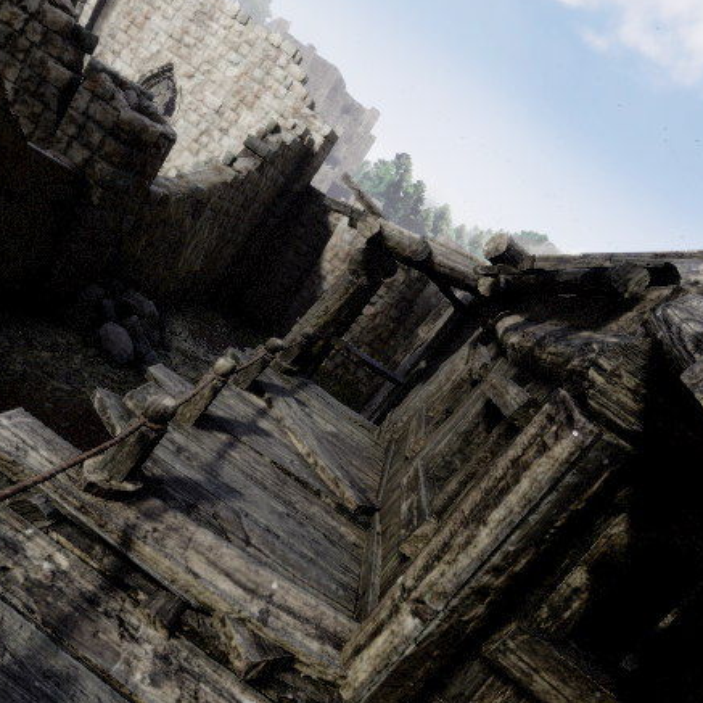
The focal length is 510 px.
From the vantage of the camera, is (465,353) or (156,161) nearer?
(465,353)

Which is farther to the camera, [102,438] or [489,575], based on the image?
[102,438]

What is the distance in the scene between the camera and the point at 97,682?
2449mm

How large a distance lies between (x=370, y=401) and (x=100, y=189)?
10.6m

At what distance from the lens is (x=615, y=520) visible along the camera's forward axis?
3.11 meters

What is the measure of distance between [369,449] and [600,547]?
4298mm

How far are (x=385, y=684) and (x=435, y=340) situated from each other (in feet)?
32.3

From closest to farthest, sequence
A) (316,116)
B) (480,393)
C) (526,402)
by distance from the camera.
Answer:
(526,402)
(480,393)
(316,116)

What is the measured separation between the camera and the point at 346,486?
5.29 metres

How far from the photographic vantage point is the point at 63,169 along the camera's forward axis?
8931 millimetres

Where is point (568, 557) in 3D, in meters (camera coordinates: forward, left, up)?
(3.20, -1.36, -1.30)

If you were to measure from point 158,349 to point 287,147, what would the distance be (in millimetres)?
8356

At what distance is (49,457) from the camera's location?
3.39 metres

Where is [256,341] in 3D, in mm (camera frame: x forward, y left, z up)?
(18057, 3354, 303)

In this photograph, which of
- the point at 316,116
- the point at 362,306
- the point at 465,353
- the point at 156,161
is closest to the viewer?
the point at 465,353

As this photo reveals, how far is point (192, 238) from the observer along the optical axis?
15.0 m

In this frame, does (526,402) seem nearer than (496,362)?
Yes

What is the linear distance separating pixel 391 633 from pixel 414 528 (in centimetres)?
88

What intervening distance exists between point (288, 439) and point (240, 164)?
39.7 ft

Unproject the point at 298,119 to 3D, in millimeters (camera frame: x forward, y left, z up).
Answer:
(18542, 1888, 8083)

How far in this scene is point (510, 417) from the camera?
359 centimetres

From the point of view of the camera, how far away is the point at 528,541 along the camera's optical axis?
286cm

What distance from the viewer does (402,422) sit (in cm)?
773
